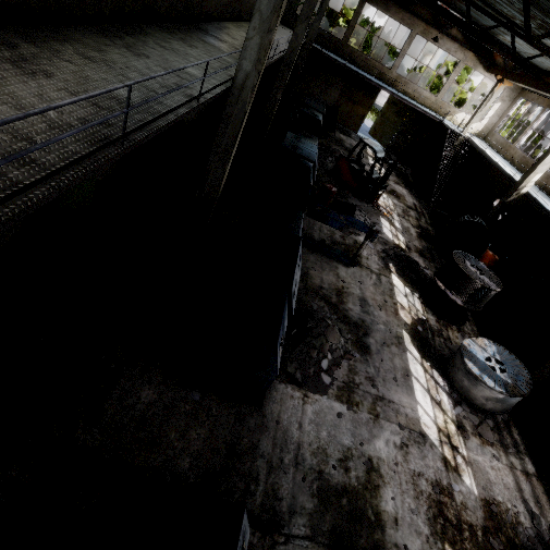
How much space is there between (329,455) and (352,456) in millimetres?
537

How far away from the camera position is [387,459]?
7108 millimetres

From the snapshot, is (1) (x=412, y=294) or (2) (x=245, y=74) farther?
(1) (x=412, y=294)

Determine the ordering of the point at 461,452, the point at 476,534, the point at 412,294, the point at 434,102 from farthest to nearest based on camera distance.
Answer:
the point at 434,102
the point at 412,294
the point at 461,452
the point at 476,534

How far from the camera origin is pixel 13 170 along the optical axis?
3.02 m

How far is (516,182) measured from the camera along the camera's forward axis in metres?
16.5

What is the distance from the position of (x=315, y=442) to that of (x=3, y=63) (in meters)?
7.39

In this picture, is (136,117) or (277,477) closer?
(136,117)

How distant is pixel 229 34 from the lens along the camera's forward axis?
1248cm

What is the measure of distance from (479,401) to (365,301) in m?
4.25

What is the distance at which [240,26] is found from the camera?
1507cm

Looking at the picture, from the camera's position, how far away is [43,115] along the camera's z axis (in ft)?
12.5

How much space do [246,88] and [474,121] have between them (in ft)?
74.3

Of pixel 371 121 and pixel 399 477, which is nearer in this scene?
pixel 399 477

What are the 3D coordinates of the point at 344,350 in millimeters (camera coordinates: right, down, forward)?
(1853, 1988, 8994)

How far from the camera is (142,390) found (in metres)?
6.27

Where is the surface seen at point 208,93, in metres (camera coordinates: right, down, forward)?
(-1.21, -3.36, 6.67)

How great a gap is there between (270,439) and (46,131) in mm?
5763

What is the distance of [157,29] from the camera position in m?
8.57

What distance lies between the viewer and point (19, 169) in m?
3.05

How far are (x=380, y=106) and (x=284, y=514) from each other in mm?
50295

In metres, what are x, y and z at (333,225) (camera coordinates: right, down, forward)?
(1.87, -1.51, 10.83)

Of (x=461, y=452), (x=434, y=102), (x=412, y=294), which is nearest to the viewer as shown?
(x=461, y=452)
